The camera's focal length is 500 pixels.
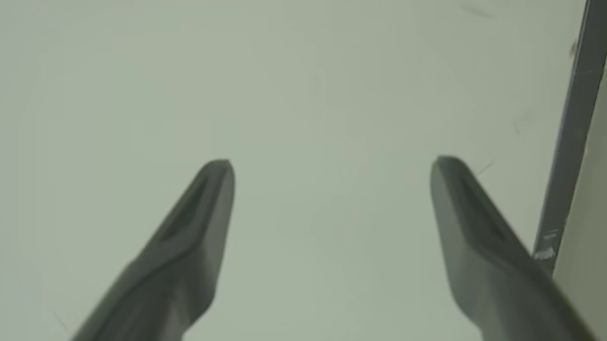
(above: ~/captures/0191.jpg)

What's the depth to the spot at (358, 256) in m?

0.778 meters.

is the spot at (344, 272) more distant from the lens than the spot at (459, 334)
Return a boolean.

False

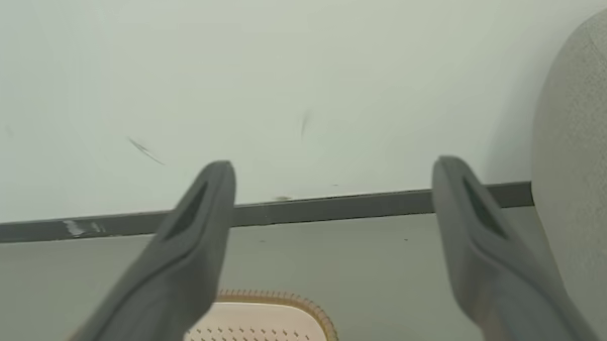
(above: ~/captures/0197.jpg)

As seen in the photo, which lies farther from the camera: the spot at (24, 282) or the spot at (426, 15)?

The spot at (24, 282).

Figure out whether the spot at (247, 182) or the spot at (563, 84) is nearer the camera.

The spot at (563, 84).

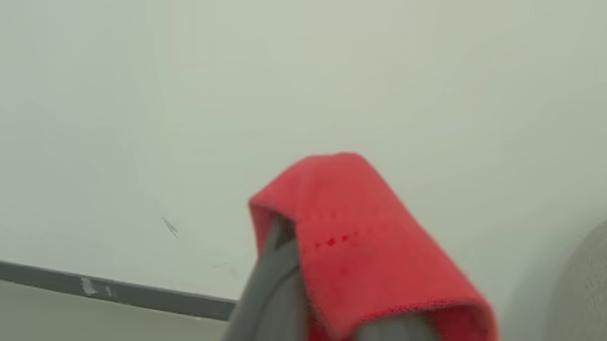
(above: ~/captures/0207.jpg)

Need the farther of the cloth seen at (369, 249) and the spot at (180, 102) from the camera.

The spot at (180, 102).

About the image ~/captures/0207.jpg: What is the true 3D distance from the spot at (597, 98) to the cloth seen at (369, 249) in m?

0.508 meters.

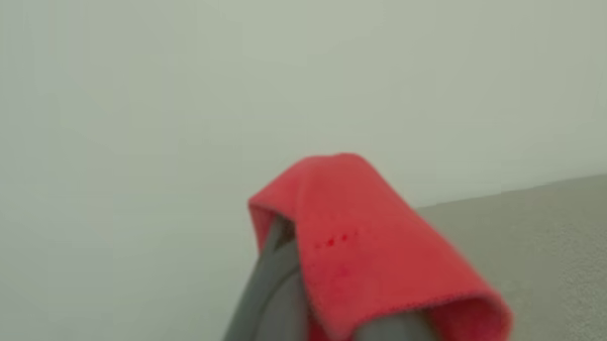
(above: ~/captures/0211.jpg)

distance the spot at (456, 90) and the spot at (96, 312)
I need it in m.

0.549 meters.

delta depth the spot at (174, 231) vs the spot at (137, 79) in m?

0.089 meters.

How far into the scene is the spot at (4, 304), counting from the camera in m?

0.650 meters.

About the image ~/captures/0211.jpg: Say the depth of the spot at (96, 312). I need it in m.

0.675 meters.

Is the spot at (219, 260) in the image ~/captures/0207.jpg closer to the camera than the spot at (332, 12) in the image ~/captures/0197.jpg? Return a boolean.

False

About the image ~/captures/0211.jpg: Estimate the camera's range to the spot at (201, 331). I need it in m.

0.713 meters.

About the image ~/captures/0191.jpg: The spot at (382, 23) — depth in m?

0.552 meters.

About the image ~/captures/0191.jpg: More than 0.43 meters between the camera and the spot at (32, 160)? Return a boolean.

True

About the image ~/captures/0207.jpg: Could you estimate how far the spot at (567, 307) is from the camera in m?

0.487 meters.

